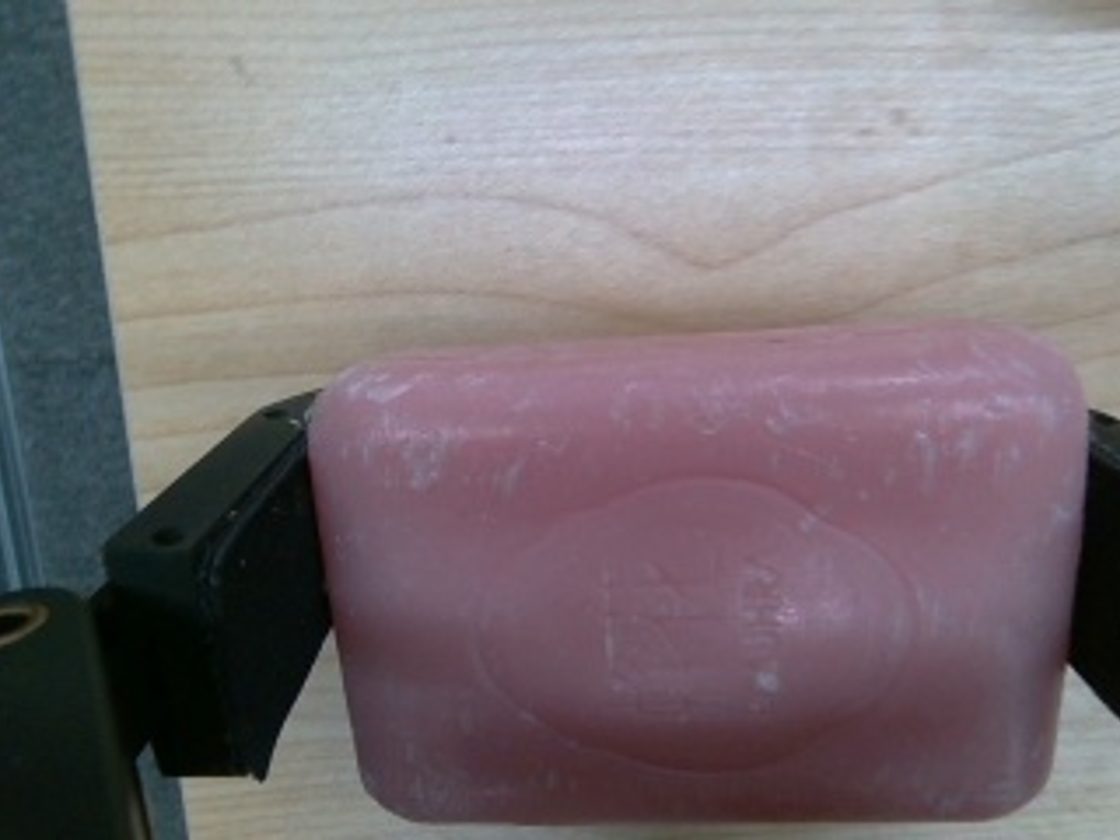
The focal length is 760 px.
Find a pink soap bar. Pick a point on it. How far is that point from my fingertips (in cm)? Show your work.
Where the fingertips would meet: pixel (660, 470), depth ~ 11.4 cm
Pink soap bar: pixel (701, 547), depth ~ 7.4 cm
Forward = object depth - fingertip depth = 7.4 - 11.4 = -4.0 cm
Right of the fingertips ~ 0.1 cm
Down from the fingertips ~ 0.5 cm
Total distance = sqrt(forward**2 + right**2 + down**2) = sqrt((-4.0)**2 + 0.1**2 + 0.5**2) = 4.0 cm
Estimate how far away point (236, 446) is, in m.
0.081
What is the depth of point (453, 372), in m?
0.077
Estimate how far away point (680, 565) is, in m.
0.074
